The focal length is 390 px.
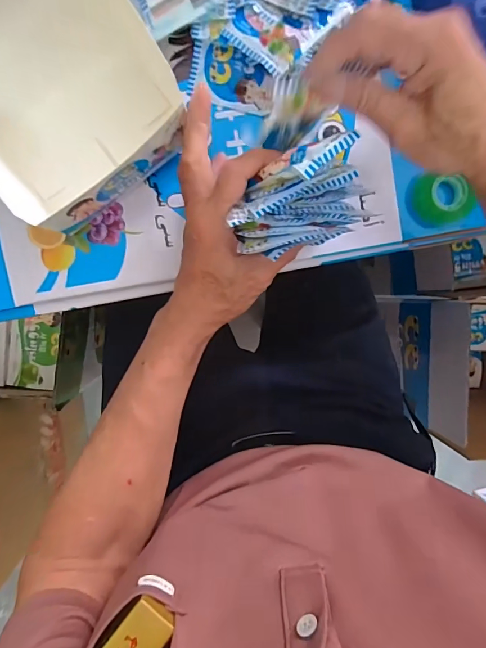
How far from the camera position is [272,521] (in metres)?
0.28

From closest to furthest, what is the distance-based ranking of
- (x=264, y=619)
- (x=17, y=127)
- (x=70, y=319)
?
1. (x=264, y=619)
2. (x=17, y=127)
3. (x=70, y=319)

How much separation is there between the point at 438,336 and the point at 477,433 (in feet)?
0.50

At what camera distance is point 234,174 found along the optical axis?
0.28 meters

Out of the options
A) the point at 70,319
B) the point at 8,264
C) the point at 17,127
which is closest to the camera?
the point at 17,127

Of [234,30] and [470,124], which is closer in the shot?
[470,124]

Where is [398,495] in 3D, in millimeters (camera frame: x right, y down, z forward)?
(118, 130, 298)

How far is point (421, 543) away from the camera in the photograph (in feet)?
0.82

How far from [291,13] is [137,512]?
0.42 metres

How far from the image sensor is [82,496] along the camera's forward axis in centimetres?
29.6

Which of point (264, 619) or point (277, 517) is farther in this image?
point (277, 517)

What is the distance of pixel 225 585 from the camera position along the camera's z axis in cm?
22.2

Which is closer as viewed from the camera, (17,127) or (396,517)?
(396,517)

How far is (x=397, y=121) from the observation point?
0.24 m

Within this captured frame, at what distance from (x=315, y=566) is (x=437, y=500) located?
0.11 m

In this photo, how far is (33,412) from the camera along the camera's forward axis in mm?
710

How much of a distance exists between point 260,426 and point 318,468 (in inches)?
3.46

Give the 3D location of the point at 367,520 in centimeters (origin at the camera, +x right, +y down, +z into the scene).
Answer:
(8.9, 14.0, 28.0)

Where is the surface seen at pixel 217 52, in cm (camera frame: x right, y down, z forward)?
(-2.2, -23.7, 34.3)

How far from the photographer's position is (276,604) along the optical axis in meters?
0.21

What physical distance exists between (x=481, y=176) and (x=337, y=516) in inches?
9.89

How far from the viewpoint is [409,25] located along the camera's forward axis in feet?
0.69

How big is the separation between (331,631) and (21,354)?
57.2 cm
